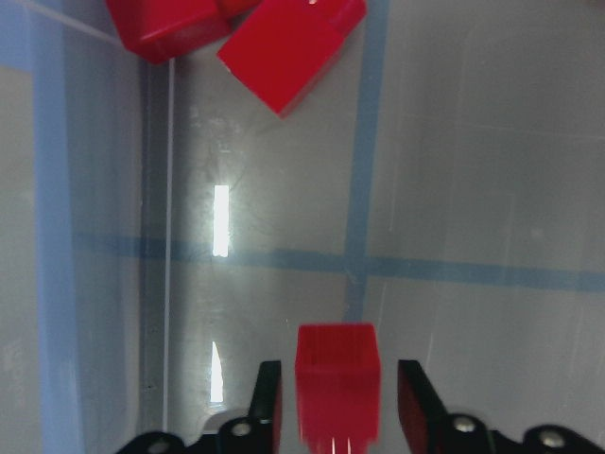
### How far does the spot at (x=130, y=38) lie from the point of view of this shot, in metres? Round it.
0.16 metres.

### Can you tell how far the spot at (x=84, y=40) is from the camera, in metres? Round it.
0.16 metres.

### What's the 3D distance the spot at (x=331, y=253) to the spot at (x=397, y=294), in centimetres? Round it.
4 centimetres.

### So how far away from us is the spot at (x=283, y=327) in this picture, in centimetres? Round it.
22 centimetres.

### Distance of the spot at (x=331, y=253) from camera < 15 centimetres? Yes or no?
No.

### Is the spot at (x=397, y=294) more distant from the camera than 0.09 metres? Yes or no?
Yes.

